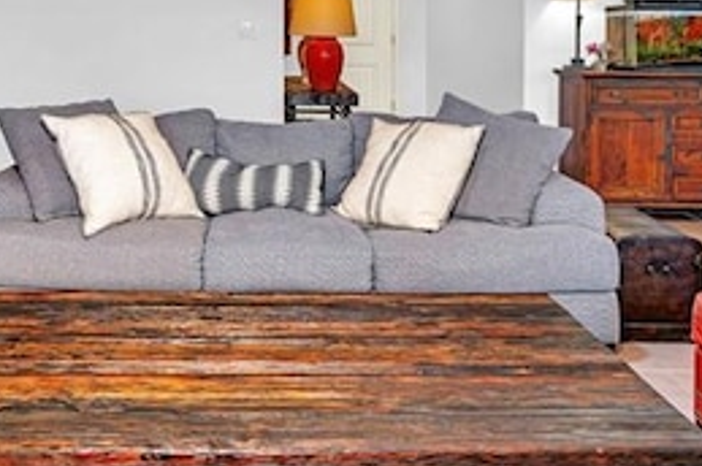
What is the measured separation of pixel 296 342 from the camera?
91.4 inches

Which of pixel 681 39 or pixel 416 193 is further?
pixel 681 39

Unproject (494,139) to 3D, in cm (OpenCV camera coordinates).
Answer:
(49, -34, 379)

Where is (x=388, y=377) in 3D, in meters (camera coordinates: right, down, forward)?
(0.06, 0.28, 2.12)

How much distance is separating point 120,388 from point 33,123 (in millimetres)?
1884

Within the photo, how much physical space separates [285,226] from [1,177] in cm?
102

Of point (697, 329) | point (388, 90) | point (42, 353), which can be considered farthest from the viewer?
point (388, 90)

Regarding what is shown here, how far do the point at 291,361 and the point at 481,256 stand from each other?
138 cm

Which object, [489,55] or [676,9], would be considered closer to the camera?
[676,9]

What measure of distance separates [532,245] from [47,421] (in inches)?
80.9

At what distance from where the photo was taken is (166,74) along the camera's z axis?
6486 mm

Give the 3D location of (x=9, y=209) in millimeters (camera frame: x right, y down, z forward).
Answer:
(-1165, -69, 3447)

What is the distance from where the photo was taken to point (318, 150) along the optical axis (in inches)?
155

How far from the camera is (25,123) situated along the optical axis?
3.58m

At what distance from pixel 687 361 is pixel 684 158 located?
3.07m

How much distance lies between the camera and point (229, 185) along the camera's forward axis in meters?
3.74

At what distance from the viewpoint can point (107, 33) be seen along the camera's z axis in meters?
6.38

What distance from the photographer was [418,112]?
36.3 feet

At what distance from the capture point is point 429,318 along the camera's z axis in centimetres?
256

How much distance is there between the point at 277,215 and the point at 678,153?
3.62 m

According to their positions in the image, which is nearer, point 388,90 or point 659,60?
point 659,60

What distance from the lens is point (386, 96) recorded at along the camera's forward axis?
1138cm

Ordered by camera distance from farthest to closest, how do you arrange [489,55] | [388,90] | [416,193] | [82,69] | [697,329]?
[388,90] > [489,55] > [82,69] > [416,193] > [697,329]
